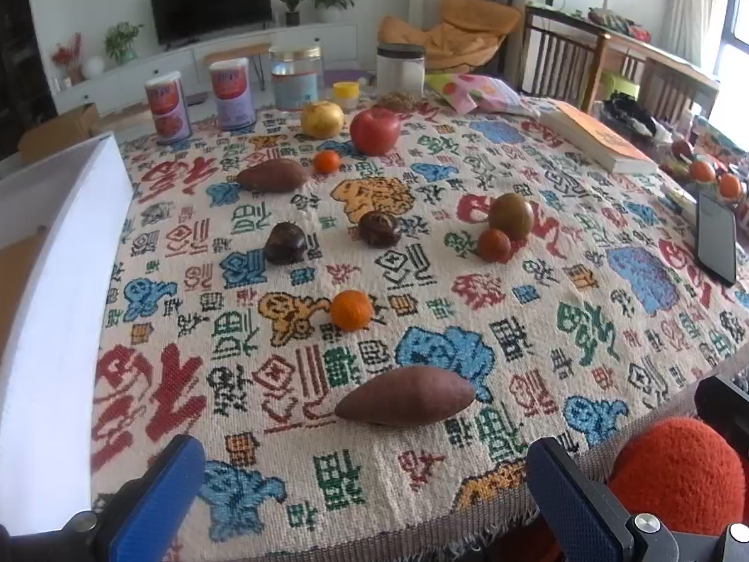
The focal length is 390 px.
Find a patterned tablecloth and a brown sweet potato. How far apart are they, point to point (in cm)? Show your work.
Patterned tablecloth: pixel (494, 351), depth ≈ 29.0 cm
Brown sweet potato: pixel (404, 396), depth ≈ 23.0 cm
Offset across the image ≈ 8.1 cm
Depth offset = 29.0 − 23.0 = 6.0 cm
Straight-line distance = √(offset across the image² + depth offset²) = √(8.1² + 6.0²) = 10.1 cm
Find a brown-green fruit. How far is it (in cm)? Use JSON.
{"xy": [511, 216], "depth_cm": 35.3}
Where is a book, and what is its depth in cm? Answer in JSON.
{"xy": [598, 137], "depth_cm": 50.9}
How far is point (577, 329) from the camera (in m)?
0.303
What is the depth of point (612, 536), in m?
0.062
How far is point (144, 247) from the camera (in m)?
0.375
